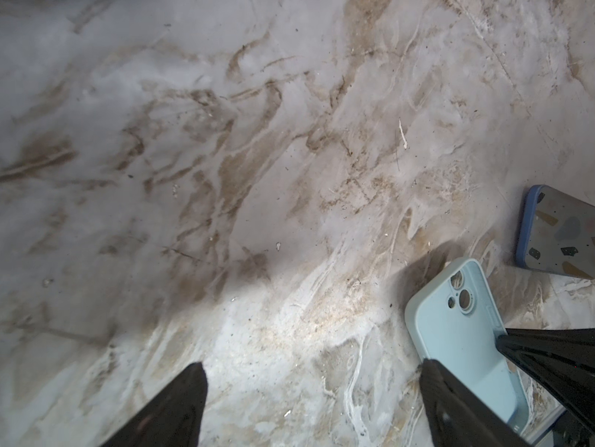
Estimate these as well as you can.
Q: Which has the larger depth value, the phone @ [563, 232] or the spot at [209, 196]? Tell me briefly.
A: Looks like the phone @ [563, 232].
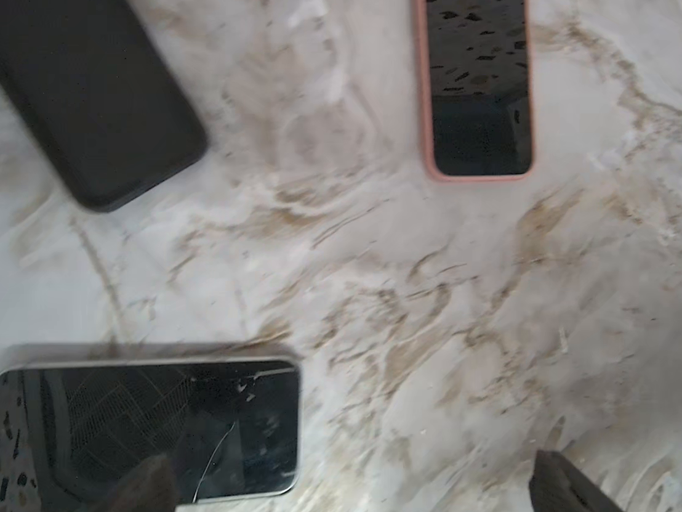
Q: Which has the larger depth value, the pink case @ [476, 48] or the empty black case @ [54, 42]? Tell me briefly.
A: Looks like the pink case.
